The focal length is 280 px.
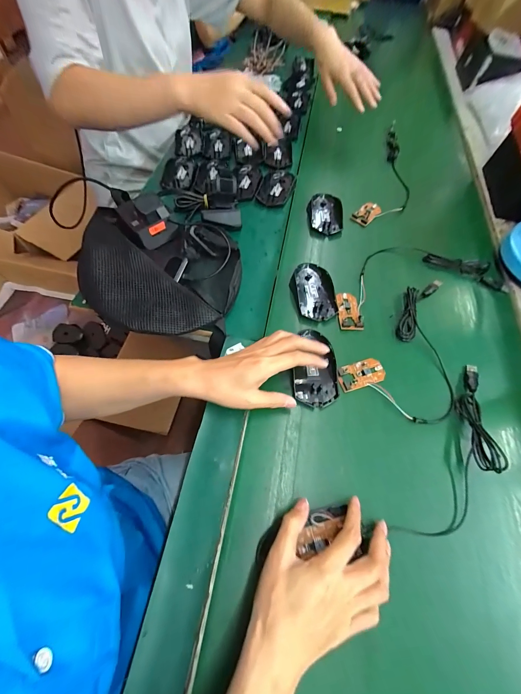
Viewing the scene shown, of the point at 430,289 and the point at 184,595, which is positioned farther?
the point at 430,289

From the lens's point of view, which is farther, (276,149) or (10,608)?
(276,149)

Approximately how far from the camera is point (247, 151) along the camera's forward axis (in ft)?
2.056

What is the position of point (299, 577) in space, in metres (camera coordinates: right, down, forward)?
(0.034, 0.201, 0.239)

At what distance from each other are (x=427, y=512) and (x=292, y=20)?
1.189 m

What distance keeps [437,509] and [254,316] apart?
33.8cm

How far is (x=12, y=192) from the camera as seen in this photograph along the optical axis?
4.393ft

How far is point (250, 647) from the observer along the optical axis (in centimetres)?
21.6

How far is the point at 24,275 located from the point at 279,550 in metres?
1.143

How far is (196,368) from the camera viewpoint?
12.57 inches

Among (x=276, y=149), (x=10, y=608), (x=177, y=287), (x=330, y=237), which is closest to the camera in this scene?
(x=10, y=608)

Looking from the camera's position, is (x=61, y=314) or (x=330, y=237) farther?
(x=61, y=314)

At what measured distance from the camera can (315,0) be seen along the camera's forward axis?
110.2 cm

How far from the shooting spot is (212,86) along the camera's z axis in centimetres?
41.5

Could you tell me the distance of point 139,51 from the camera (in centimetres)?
69.9

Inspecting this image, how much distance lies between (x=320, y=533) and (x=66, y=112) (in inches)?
30.79

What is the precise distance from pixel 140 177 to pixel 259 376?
71.1 cm

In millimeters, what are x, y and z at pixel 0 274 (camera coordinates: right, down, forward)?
(-871, -243, 922)

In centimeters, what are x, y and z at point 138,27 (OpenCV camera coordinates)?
(-27.8, -72.6, 62.4)

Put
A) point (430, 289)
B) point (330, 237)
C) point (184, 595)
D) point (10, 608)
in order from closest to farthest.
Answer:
point (10, 608) < point (184, 595) < point (430, 289) < point (330, 237)

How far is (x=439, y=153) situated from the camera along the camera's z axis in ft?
3.706

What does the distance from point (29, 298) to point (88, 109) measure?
72.0 cm

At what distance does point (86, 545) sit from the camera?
0.192m
